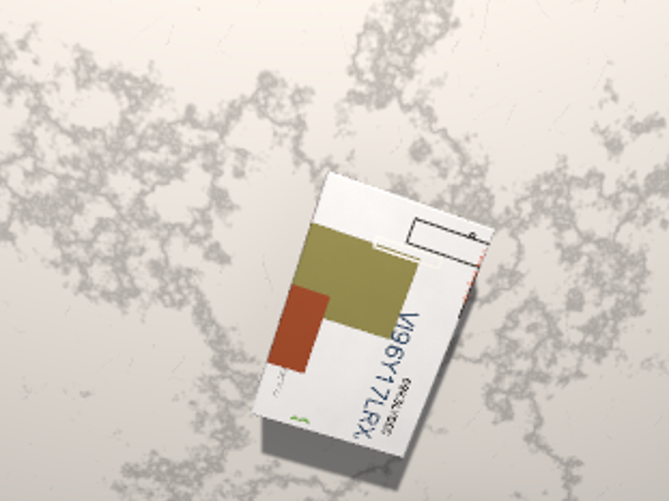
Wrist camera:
Distance (the box at column 368, row 315, the spot at column 194, row 185): 4 in.
the spot at column 194, row 185 range from camera: 11 in.
true distance the spot at column 639, row 304 to the spot at column 394, row 52: 7 in.
est. distance the spot at column 181, row 452 to the spot at column 242, row 35: 8 in.
estimated depth of the spot at column 491, row 282: 11 in.
depth reading for the box at column 368, row 315: 9 in.
